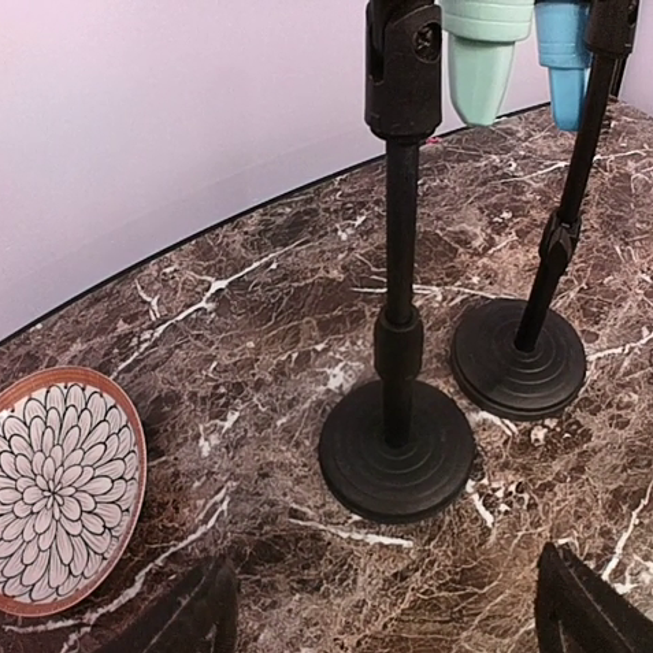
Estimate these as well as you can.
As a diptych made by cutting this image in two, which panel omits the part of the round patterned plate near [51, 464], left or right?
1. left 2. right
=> 2.
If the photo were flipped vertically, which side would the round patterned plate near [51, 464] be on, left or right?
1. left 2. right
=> 1.
